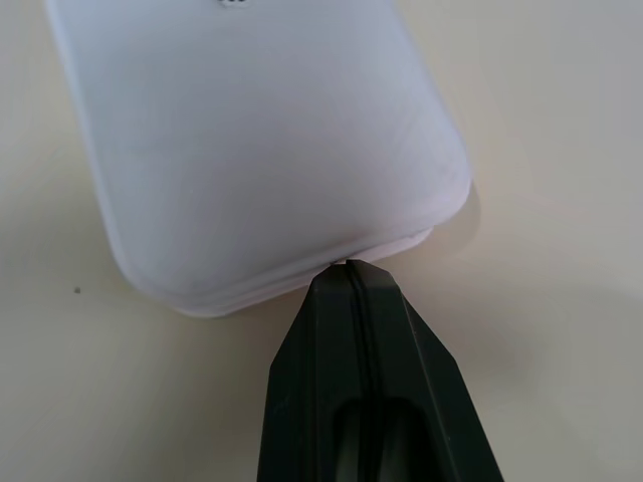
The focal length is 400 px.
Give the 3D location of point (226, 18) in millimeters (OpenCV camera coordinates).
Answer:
(-21, -53, 94)

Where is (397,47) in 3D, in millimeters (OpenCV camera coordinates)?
(20, -48, 98)

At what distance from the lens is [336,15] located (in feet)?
0.32

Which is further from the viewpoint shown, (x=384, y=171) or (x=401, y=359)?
(x=384, y=171)

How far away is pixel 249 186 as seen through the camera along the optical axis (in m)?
0.08

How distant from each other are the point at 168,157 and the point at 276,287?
0.117 ft

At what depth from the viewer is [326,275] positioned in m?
0.07

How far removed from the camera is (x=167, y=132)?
3.30 inches

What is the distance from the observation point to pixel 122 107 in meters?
0.09

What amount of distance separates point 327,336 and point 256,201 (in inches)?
1.27

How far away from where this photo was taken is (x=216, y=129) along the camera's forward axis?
85mm

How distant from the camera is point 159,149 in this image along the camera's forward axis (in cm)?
8.3

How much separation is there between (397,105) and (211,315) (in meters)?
0.06

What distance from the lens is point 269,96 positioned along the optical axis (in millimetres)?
88

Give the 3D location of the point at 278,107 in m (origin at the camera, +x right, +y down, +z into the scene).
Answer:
(-0.008, -0.029, 0.087)

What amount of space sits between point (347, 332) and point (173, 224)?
0.04m

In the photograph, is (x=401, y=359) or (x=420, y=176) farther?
(x=420, y=176)

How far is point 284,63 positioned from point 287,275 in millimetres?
49

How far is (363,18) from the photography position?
99 mm

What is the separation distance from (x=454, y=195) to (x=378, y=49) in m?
0.04
